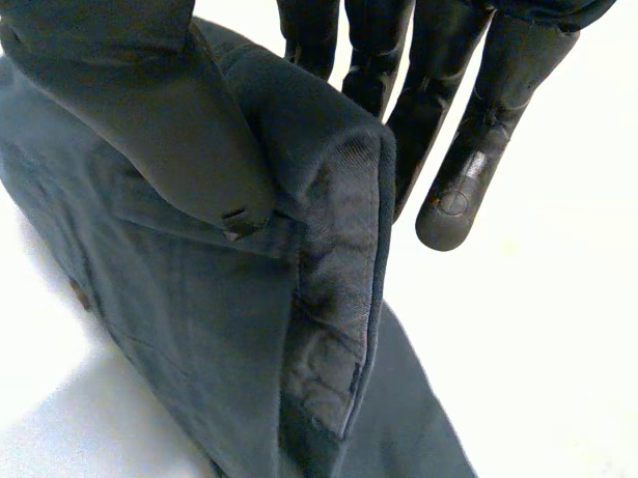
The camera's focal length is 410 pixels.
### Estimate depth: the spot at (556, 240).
Roughly 24.4 in from the viewpoint.

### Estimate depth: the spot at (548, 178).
Roughly 23.9 in from the viewpoint.

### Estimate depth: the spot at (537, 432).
Roughly 24.1 in from the viewpoint.

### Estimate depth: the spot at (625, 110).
Roughly 22.1 in from the viewpoint.

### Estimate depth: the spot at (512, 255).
Roughly 25.4 in from the viewpoint.

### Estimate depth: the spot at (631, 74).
Roughly 21.7 in from the viewpoint.

